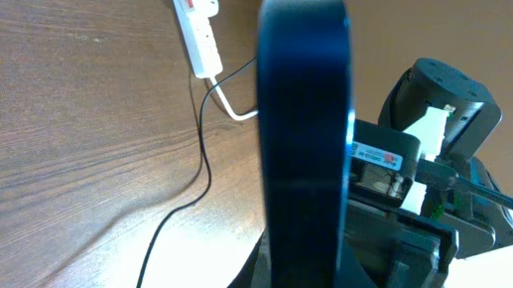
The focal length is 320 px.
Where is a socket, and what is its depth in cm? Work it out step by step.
Location: (195, 6)
Edge pixels: (178, 21), (217, 10)
Size in the image = √((217 − 178)² + (21 − 10)²) = 41 px
Actual size ≈ 7.0 cm
Depth = focal length × actual size / size in the image = 320 × 7.0 / 41 = 54.6 cm
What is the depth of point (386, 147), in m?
0.155
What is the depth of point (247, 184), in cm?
64.5
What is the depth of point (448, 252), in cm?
19.0
